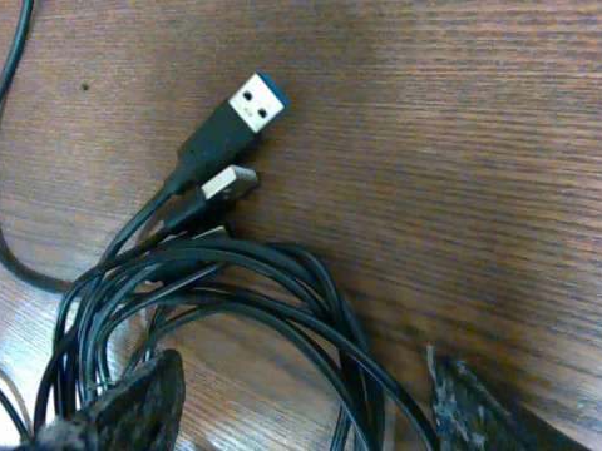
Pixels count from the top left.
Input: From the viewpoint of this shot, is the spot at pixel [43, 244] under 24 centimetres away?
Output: yes
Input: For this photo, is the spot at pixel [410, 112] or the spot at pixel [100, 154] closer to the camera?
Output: the spot at pixel [410, 112]
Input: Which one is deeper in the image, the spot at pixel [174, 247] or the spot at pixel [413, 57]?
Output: the spot at pixel [174, 247]
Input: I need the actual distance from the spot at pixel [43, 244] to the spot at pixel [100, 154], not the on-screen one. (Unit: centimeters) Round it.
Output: 5 centimetres
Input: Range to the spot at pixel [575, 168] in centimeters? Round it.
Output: 9 centimetres
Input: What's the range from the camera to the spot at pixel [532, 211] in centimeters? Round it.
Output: 9 centimetres
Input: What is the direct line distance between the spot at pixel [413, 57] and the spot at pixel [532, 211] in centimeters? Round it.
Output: 5 centimetres
